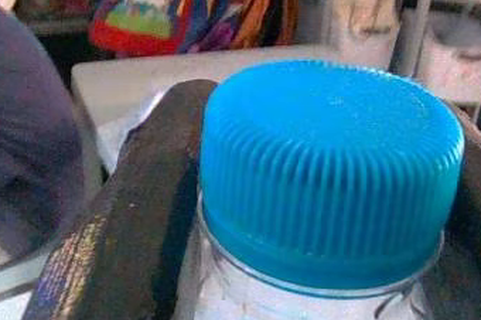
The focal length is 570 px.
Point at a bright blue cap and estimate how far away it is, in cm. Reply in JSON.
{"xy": [330, 163], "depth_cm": 5.8}
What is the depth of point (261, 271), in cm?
6.3
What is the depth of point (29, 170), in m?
0.925
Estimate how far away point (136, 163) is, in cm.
7.3
